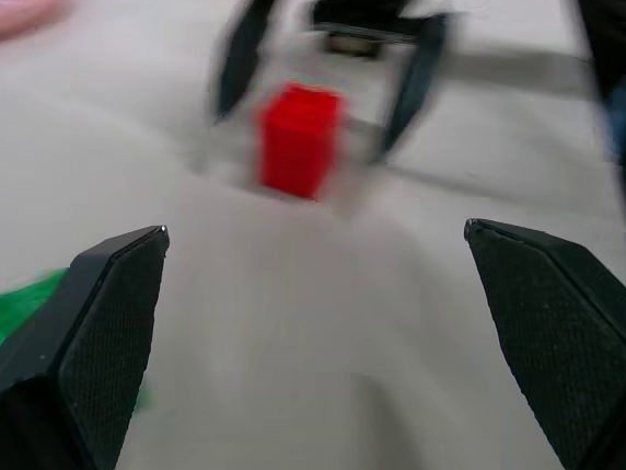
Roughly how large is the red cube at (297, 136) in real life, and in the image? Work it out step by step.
Real size ≈ 4.8 cm
Edges: (291, 193), (304, 87)
Size in pixels = sqrt((304 - 291)^2 + (193 - 87)^2) = 107 px
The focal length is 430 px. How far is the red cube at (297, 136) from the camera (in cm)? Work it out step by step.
Depth = focal length * real size / size in pixels = 430 * 4.8 / 107 = 19.3 cm
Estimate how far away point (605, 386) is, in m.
0.059
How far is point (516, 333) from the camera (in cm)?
8.2
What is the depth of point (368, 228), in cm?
18.9
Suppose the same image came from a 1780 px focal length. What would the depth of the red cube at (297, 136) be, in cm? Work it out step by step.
Depth = focal length * real size / size in pixels = 1780 * 4.8 / 107 = 79.9 cm
